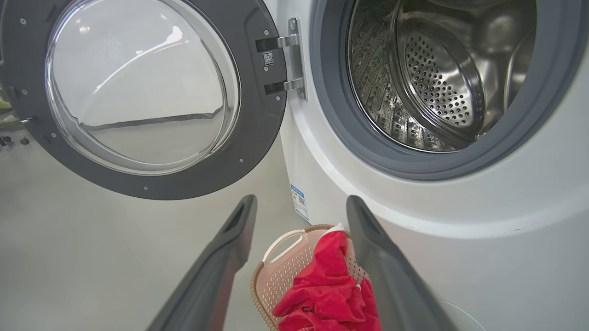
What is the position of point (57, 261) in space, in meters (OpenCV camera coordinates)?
(-0.687, 0.279, 0.615)

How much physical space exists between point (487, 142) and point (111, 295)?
76.0 centimetres

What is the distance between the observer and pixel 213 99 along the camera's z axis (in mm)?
370

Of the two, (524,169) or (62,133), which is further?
(62,133)

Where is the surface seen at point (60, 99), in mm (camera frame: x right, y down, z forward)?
(-339, -96, 311)

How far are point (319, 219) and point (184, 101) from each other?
39.7 centimetres

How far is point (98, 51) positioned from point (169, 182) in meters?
0.24

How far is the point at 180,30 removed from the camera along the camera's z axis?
0.31 m

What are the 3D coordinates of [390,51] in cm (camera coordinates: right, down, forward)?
(22.9, -27.2, 53.4)

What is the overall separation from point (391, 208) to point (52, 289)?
2.744 ft

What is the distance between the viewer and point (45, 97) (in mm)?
315

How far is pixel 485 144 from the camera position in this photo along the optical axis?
22.2 centimetres

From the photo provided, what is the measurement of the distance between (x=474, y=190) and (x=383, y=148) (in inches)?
5.64

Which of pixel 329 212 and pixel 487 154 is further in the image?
pixel 329 212

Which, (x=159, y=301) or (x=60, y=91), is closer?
(x=60, y=91)

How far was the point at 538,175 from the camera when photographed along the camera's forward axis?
197 millimetres

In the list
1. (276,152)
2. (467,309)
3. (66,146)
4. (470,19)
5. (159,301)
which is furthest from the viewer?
(276,152)

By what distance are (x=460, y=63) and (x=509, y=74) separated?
0.10 metres

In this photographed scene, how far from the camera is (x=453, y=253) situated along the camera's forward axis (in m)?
0.28

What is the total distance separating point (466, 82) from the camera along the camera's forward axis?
0.48 meters

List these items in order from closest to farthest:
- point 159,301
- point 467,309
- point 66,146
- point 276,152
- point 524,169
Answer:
point 524,169 → point 467,309 → point 66,146 → point 159,301 → point 276,152

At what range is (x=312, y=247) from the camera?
468 mm

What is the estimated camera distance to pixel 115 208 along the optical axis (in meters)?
0.80
